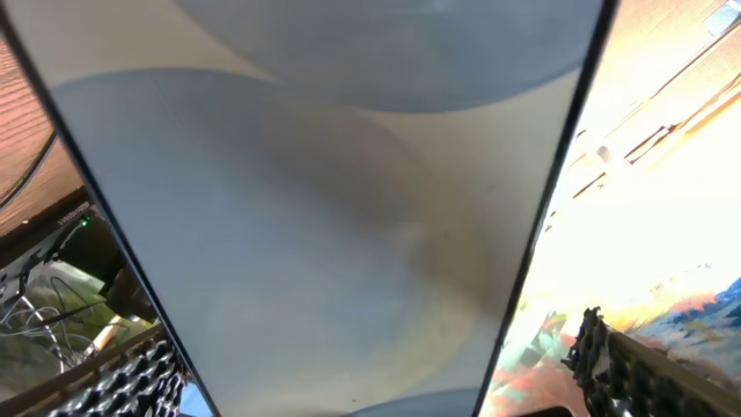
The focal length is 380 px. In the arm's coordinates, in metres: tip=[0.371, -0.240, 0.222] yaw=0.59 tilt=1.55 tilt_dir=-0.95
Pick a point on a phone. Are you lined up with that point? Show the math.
Phone: at (317, 143)
Where the gripper would land if it went straight down: (367, 342)
Gap right in the image ≈ 0.041 m, after correcting for the viewing angle (in raw pixels, the point is left of the landing spot)
Gap up in the image ≈ 0.017 m
Image right, in the arm's axes = (cos(yaw), sin(yaw)) = (cos(0.59), sin(0.59)) = (0.831, 0.556)
Image up, in the arm's axes = (-sin(yaw), cos(yaw)) = (-0.556, 0.831)
Move = gap right × image right + gap up × image up = 0.041 × (0.831, 0.556) + 0.017 × (-0.556, 0.831) = (0.025, 0.037) m
New position = tip + move = (0.371, -0.240) + (0.025, 0.037) = (0.396, -0.203) m
Distance to move = √(0.025² + 0.037²) = 0.045 m
Lined up (within 0.02 m)? 0.045 ≥ 0.02, so no
